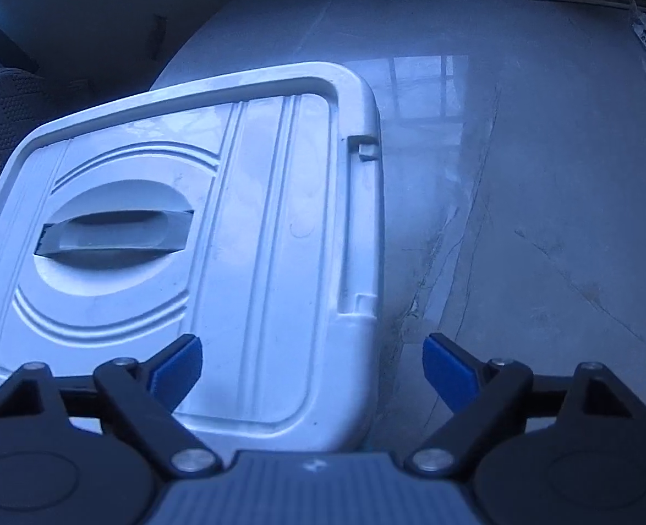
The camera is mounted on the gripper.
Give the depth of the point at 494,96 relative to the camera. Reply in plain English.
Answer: It's roughly 41.7 centimeters from the lens.
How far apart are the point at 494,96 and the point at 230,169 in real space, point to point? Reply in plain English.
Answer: It comes to 36.5 centimeters.
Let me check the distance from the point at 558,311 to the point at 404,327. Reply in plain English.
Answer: That's roughly 14.2 centimeters.
